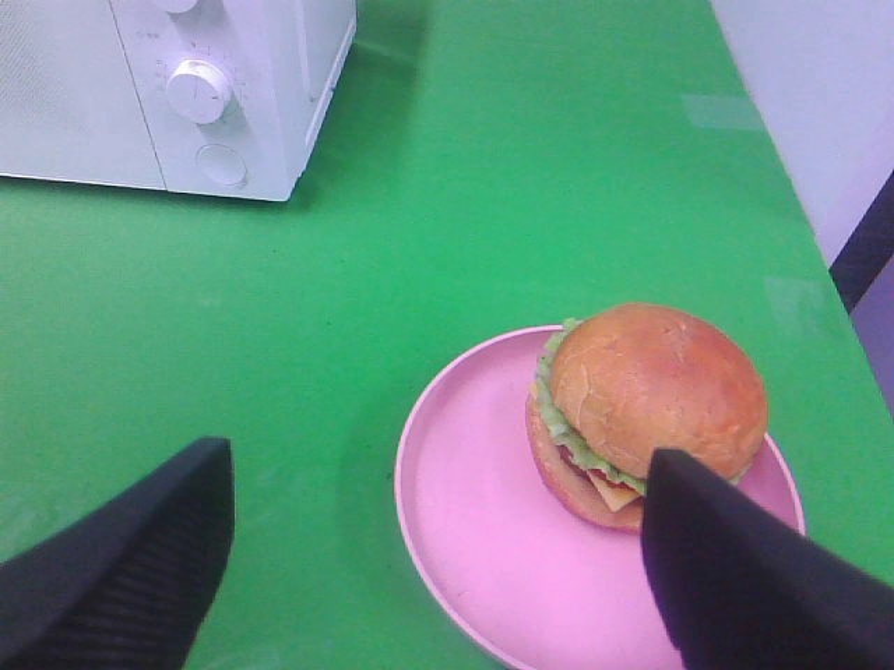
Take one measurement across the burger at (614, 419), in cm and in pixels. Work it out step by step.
Real span ≈ 12.1 cm
Edges: (533, 459), (746, 355)
Span in pixels = √((746 − 533)² + (459 − 355)²) = 237 px
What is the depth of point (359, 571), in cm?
35.6
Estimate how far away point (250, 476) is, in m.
0.388
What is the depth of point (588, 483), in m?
0.356
